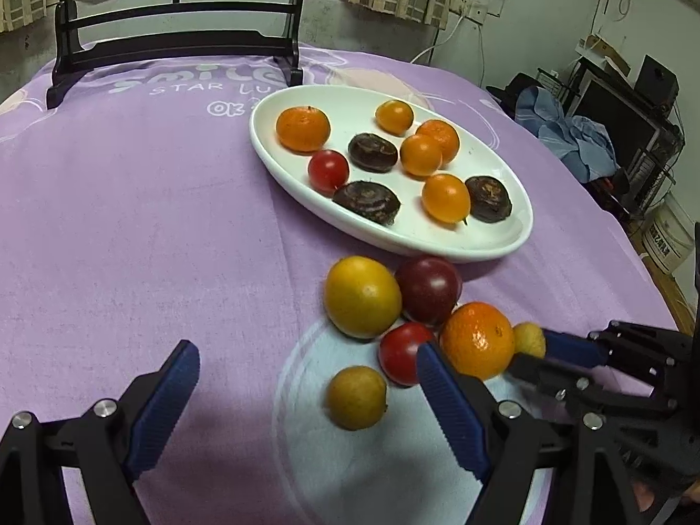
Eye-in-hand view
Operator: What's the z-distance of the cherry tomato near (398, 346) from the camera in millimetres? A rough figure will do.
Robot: about 142 millimetres
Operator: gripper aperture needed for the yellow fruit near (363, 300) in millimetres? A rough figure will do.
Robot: about 36 millimetres
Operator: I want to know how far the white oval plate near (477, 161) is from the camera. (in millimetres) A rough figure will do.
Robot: about 303 millimetres
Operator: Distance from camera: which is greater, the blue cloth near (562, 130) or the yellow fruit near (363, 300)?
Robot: the blue cloth
